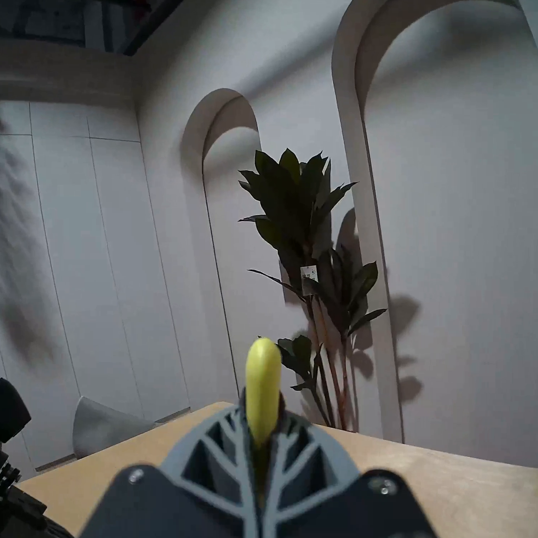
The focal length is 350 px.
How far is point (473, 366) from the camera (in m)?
1.40
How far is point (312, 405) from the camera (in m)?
1.92
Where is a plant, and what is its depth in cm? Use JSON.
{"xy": [294, 194], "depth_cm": 138.0}
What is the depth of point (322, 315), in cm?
158.6
